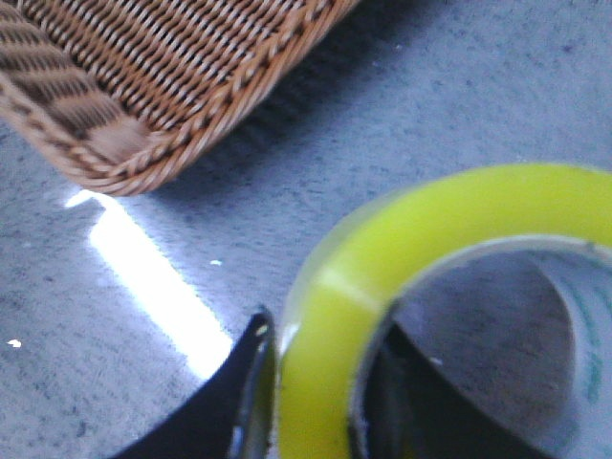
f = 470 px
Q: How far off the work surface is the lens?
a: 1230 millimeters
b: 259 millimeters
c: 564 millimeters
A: b
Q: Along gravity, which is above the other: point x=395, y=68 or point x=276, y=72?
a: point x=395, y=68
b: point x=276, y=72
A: b
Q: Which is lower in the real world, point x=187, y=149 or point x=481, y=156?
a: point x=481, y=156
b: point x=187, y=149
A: a
